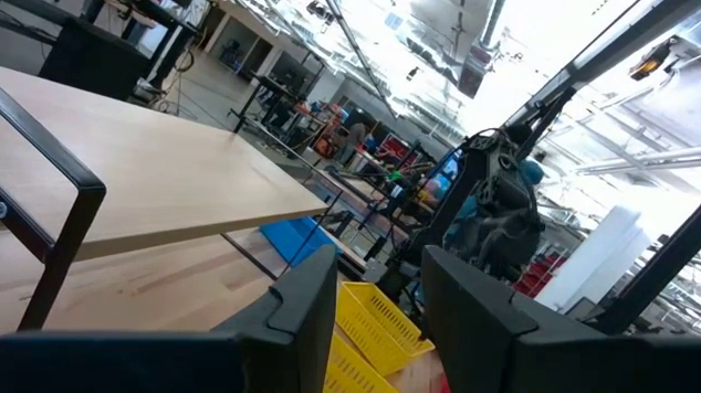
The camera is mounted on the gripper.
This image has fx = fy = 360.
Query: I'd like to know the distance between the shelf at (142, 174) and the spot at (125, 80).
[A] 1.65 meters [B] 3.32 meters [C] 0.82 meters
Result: [B]
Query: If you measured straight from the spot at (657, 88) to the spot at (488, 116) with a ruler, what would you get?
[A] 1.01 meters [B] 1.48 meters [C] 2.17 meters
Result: [B]
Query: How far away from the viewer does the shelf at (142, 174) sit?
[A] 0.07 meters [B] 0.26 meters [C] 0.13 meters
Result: [B]
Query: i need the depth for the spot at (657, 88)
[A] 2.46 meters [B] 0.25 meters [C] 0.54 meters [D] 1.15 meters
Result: [A]
